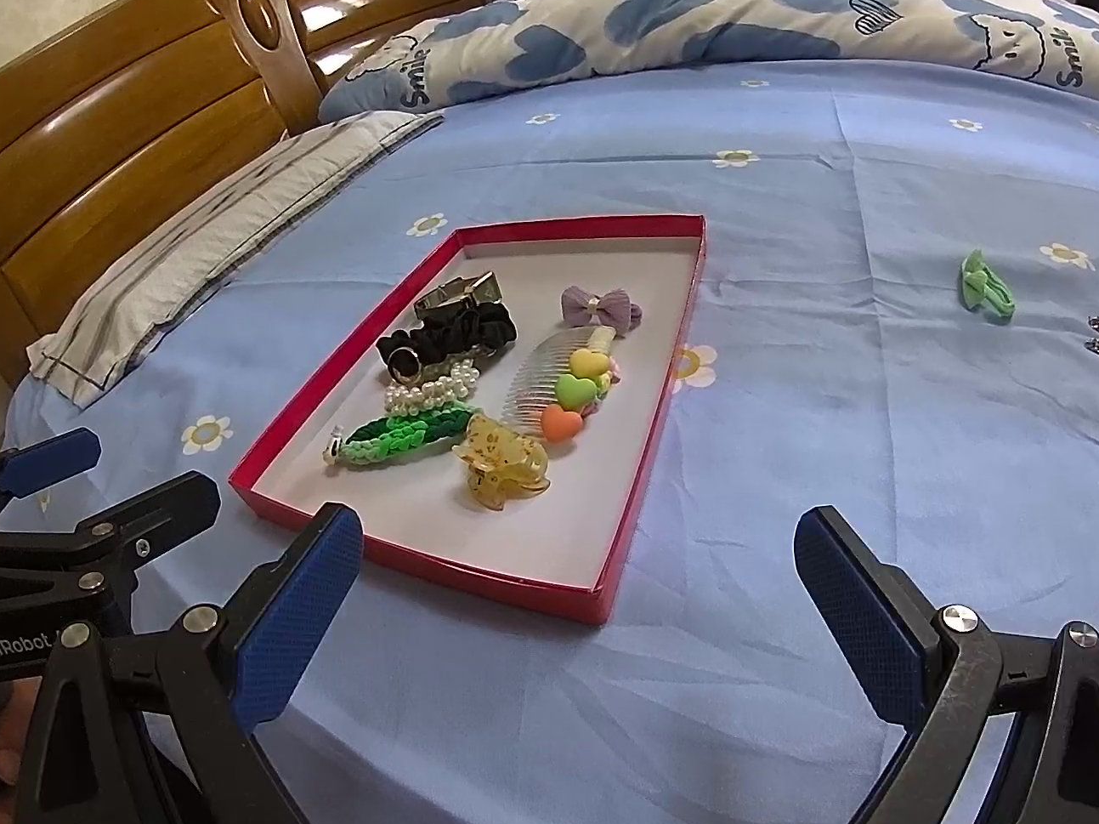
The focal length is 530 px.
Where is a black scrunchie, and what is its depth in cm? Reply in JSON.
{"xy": [480, 327], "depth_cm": 30.6}
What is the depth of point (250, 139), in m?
0.913
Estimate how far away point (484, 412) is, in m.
0.287
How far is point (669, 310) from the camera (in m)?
0.324
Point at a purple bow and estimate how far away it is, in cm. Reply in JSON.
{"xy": [585, 308], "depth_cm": 32.0}
